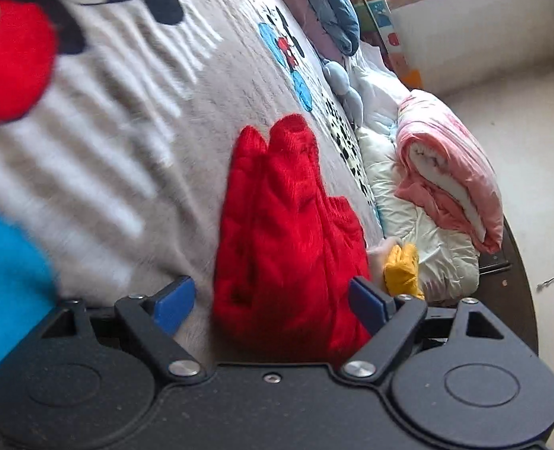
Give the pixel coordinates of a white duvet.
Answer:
(423,243)

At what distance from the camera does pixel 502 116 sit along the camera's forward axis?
1365 mm

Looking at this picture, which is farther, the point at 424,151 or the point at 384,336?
the point at 424,151

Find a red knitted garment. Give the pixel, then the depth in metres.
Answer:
(287,235), 0.165 metres

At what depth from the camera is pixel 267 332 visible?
6.11 inches

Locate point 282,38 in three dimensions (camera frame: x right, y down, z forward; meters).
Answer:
(0.012, -0.387, 0.532)

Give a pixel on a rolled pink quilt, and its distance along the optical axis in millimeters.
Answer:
(451, 171), 842 millimeters

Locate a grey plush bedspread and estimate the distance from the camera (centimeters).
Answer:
[176,124], 17.3 centimeters

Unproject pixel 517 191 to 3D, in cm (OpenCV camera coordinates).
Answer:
(124.9, -15.6, 115.8)

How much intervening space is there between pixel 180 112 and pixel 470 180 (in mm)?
967

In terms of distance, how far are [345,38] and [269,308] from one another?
1.163m

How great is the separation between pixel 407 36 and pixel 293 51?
1267 mm

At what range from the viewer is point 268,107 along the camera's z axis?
32.3 cm

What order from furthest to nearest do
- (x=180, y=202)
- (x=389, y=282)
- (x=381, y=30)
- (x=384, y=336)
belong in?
(x=381, y=30)
(x=389, y=282)
(x=180, y=202)
(x=384, y=336)

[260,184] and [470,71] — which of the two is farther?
[470,71]

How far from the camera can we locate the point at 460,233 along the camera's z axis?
0.894 m

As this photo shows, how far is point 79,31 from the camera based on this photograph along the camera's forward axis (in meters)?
0.110

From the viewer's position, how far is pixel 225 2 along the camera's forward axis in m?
0.313

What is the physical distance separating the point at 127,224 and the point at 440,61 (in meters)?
2.004

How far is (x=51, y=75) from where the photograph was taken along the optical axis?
9.5cm

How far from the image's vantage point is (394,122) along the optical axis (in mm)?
1121
